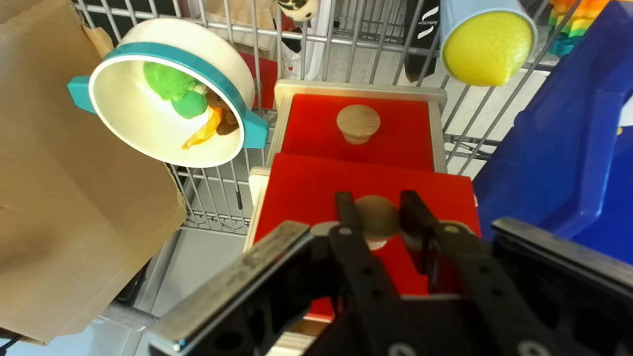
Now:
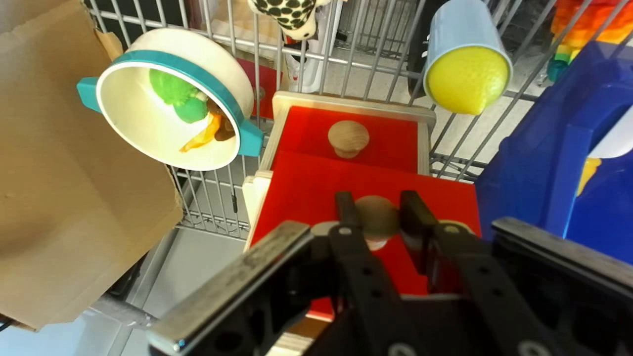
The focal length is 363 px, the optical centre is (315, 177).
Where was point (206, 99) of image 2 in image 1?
[206, 91]
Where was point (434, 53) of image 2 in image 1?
[450, 24]
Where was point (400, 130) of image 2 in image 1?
[411, 111]
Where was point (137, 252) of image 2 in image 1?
[142, 257]
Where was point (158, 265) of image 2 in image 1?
[163, 267]
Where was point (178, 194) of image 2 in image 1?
[180, 194]
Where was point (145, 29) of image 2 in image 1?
[136, 22]
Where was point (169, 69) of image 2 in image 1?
[165, 60]
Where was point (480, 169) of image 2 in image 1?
[493, 147]
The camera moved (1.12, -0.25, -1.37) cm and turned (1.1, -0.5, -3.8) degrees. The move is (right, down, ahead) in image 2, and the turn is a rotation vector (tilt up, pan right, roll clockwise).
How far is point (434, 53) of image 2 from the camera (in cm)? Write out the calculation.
In image 1: (450, 24)
Lens distortion: small
Without the rotation = (450, 24) rotated by (-1.1, 0.5, 3.8) degrees = (462, 41)
Shift in x = 462 - 434 = 28 px
Pixels from centre = 462 - 315 = 147 px
Depth = (focal length * move right - pixels from centre * move ahead) / shift = (363 * 1.12 - 147 * (-1.37)) / 28 = (406.56 - (-201.39)) / 28 = 607.95 / 28 = 21.7 cm
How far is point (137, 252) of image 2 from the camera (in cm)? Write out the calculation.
In image 1: (142, 257)
Lens distortion: small
Without the rotation = (142, 257) rotated by (-1.1, 0.5, 3.8) degrees = (140, 252)
Shift in x = 140 - 137 = 3 px, too small to triangulate
Depth: about 49.6 cm
